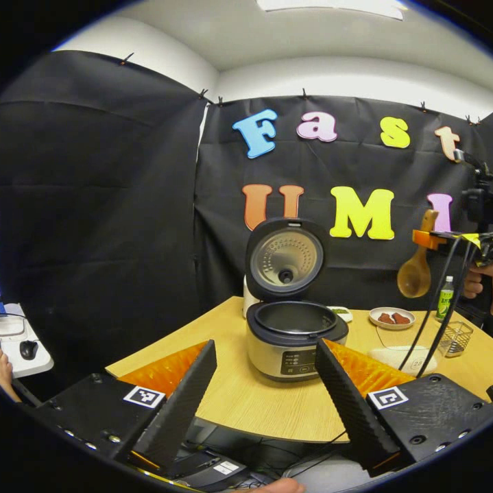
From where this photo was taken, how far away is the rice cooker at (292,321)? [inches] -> 20 inches.
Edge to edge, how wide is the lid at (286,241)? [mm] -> 199 millimeters.
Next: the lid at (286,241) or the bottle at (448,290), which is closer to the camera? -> The lid.
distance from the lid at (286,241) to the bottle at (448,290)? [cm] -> 72 centimeters.
